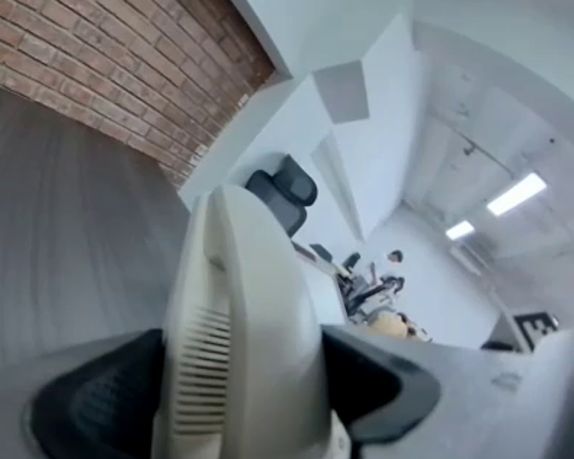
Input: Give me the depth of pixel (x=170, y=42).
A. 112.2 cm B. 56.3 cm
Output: B.
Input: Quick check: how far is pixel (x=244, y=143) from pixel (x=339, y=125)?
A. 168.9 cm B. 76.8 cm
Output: B.
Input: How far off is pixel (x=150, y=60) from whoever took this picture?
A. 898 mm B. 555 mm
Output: B.
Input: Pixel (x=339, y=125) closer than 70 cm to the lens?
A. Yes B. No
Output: B.
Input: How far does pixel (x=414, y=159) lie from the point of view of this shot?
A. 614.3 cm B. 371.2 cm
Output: B.
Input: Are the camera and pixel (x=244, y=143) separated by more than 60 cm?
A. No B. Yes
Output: B.
